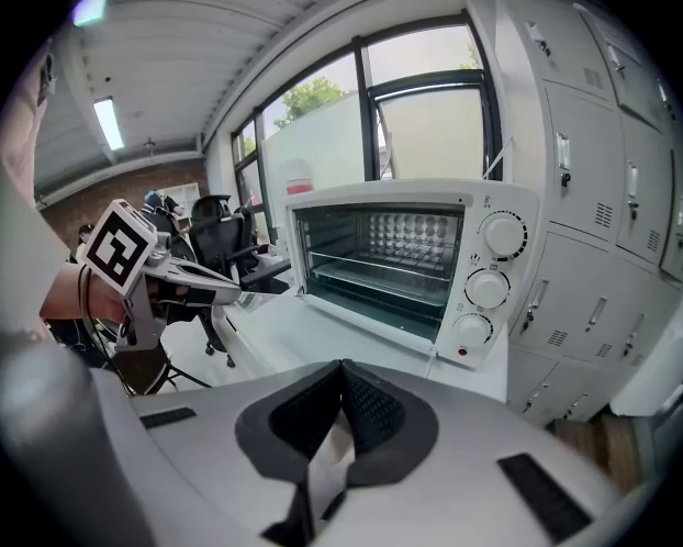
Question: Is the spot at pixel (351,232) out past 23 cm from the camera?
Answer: Yep.

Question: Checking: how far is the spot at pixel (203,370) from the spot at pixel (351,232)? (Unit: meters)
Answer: Approximately 1.445 m.

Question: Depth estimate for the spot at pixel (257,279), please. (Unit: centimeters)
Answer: Approximately 62.4 cm.

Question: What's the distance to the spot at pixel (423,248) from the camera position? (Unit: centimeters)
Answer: Approximately 42.6 cm.

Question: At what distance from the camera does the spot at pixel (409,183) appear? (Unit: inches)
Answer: Approximately 7.0 in.

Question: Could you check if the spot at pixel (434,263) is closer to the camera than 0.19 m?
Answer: Nope.

